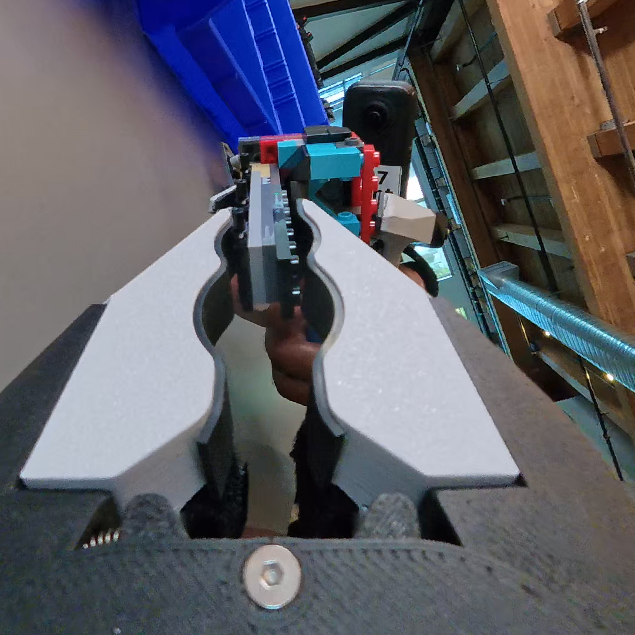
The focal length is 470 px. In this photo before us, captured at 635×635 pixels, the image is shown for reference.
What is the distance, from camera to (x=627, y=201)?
4.693 metres

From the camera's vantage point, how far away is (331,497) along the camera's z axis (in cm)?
32.2

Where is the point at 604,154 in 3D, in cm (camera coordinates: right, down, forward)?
(254.9, -153.4, 445.7)

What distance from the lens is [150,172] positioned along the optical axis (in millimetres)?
259

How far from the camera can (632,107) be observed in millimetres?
4255

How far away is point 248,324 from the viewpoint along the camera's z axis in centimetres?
35.7

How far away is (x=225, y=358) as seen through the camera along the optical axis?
29.0 cm

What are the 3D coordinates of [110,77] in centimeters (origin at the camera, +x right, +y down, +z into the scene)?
(-12.0, -13.7, 24.1)

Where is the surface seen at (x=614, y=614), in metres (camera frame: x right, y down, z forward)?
(0.031, 0.031, 0.059)

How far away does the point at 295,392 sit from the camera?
285mm

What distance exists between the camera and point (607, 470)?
0.073 meters

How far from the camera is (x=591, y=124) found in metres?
4.580
